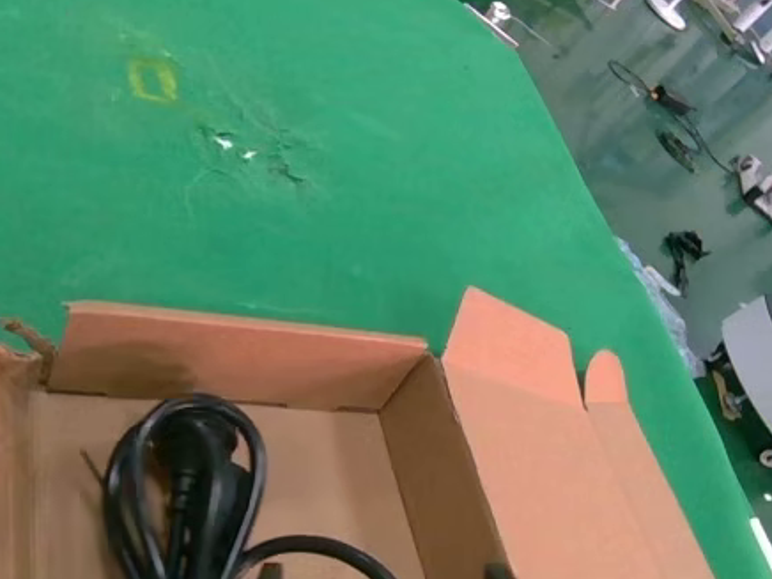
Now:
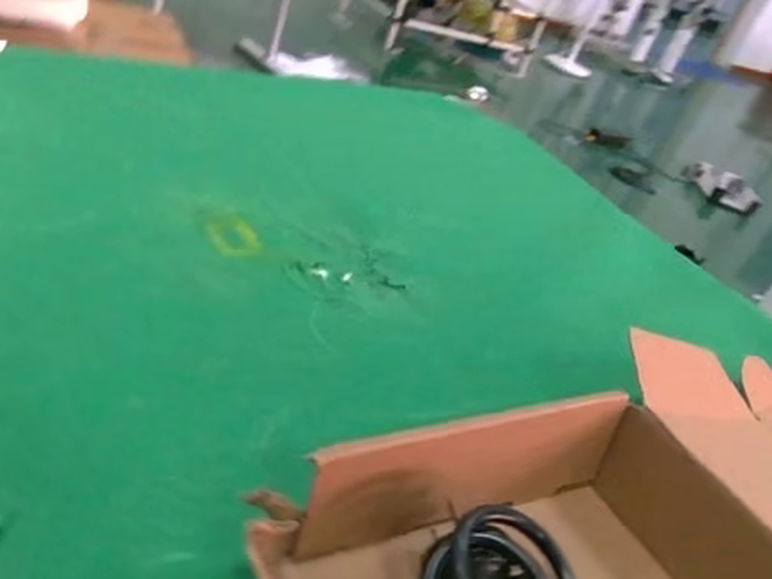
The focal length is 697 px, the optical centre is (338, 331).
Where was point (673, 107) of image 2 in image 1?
[757, 90]
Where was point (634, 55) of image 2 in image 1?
[739, 22]
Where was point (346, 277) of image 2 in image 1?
[247, 154]
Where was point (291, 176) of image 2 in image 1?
[246, 36]
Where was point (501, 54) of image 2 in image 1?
out of view
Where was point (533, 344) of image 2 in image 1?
[403, 274]
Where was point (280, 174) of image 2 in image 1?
[235, 31]
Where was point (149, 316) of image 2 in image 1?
[23, 131]
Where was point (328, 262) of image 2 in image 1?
[236, 135]
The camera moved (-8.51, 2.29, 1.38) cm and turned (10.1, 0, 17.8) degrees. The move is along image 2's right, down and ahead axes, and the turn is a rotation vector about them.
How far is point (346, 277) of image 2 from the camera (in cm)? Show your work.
Same point in image 1: (247, 154)
Lens distortion: small
Without the rotation = (247, 154) rotated by (-10.1, 0, -17.8) degrees = (219, 314)
Shift in x = 219 - 346 = -127 px
Pixels from centre = 219 - 338 = -119 px
Depth = (focal length × move right - pixels from centre × move ahead) / shift = (697 × (-8.51) - (-119) × 1.38) / (-127) = (-5931.47 - (-164.22)) / (-127) = -5767.25 / (-127) = 45.4 cm
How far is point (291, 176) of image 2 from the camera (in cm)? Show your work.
Same point in image 1: (246, 36)
Lens distortion: small
Without the rotation = (246, 36) rotated by (-10.1, 0, -17.8) degrees = (188, 209)
Shift in x = 188 - 291 = -103 px
Pixels from centre = 188 - 338 = -150 px
Depth = (focal length × move right - pixels from centre × move ahead) / shift = (697 × (-8.51) - (-150) × 1.38) / (-103) = (-5931.47 - (-207)) / (-103) = -5724.47 / (-103) = 55.6 cm
